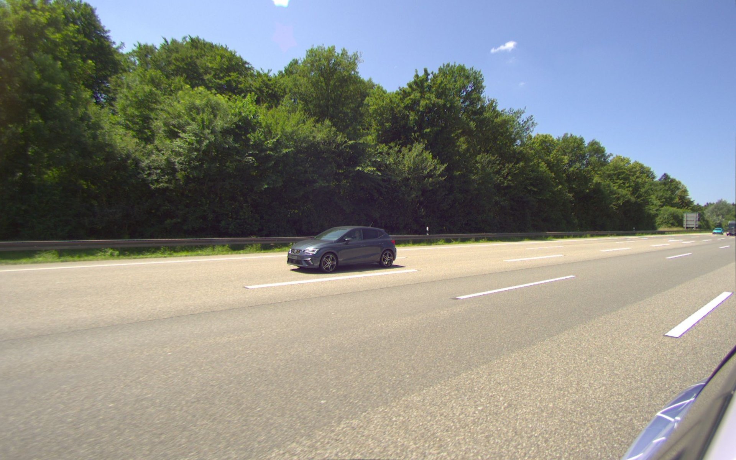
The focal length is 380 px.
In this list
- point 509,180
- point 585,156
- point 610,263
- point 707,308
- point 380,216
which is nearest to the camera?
point 707,308

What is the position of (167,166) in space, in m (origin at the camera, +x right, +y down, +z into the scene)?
(-11.12, -3.26, 21.66)

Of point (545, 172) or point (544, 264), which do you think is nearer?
point (544, 264)

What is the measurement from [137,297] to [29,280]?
4609 mm

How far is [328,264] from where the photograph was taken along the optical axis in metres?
12.0

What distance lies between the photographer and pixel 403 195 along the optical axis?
34.0 m

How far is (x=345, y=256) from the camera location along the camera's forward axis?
12369 millimetres

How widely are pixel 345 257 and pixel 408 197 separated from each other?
2087cm

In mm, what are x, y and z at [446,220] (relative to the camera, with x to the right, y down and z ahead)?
(8461, -541, 38838)

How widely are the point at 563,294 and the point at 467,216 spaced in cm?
3362

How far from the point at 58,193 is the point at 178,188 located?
5.54 metres

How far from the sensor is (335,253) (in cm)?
1213

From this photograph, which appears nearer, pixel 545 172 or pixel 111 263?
pixel 111 263

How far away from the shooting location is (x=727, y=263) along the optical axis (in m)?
16.3

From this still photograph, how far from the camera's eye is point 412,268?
42.9 feet

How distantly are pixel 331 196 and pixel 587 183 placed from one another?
47954 millimetres

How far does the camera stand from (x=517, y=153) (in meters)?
45.5

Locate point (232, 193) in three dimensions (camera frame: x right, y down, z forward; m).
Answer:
(-8.55, -2.00, 25.00)

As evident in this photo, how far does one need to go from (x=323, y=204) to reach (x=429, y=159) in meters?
11.0

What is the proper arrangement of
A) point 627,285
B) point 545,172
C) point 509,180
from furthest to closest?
point 545,172
point 509,180
point 627,285

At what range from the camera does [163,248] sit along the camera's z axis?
2023 centimetres

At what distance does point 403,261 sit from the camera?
1538 centimetres
